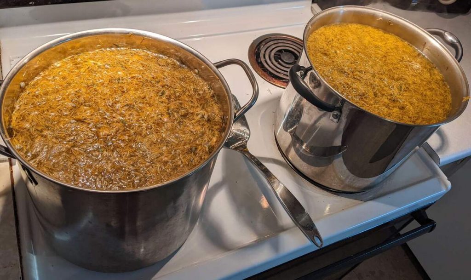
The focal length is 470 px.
<question>Pick the nearer of the yellow liquid in small pot near (380, 73) and the surface at (180, 105).</question>
<answer>The surface at (180, 105)</answer>
<question>How far away does the yellow dandelion petal mixture near (116, 119) sit from the point where this was shot? Round it. Say it as you would aloud.</question>
<answer>Sixty-five centimetres</answer>
<question>How far into the scene is the electric coil burner near (274, 57), counting from the camera? Round it. Say it as you would aloud.</question>
<answer>Ninety-five centimetres</answer>
<question>What is the Euclidean distance between the pot lip near (404, 22) and the metal ladle near (275, 184)? Round it. Say it as you would aloud.</question>
<answer>Forty centimetres</answer>
<question>Which object, the metal ladle near (275, 184) or the surface at (28, 137), has more distance to the camera?</question>
<answer>The metal ladle near (275, 184)</answer>
<question>What's the depth to the surface at (78, 132)? Round it. Say it as you would aloud.</question>
<answer>Sixty-two centimetres</answer>
<question>Camera-to-stockpot handle near (250, 79) range? Round it. Say it as you would aloud.</question>
<answer>Sixty-six centimetres</answer>
